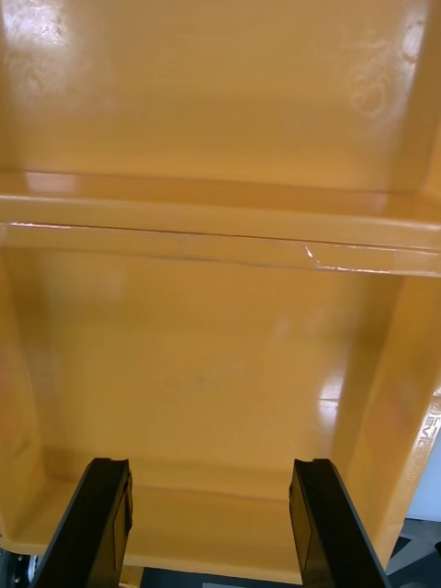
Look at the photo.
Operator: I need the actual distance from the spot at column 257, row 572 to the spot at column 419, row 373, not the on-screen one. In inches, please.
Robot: approx 8.8 inches
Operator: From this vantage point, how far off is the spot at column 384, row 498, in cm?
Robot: Approximately 27.7 centimetres.
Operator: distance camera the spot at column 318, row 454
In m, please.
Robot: Estimated at 0.338 metres.
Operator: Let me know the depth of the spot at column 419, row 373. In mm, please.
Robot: It's roughly 247 millimetres from the lens.
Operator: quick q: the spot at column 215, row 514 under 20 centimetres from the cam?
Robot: No
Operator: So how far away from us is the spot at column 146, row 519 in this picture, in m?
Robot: I'd estimate 0.345 metres.
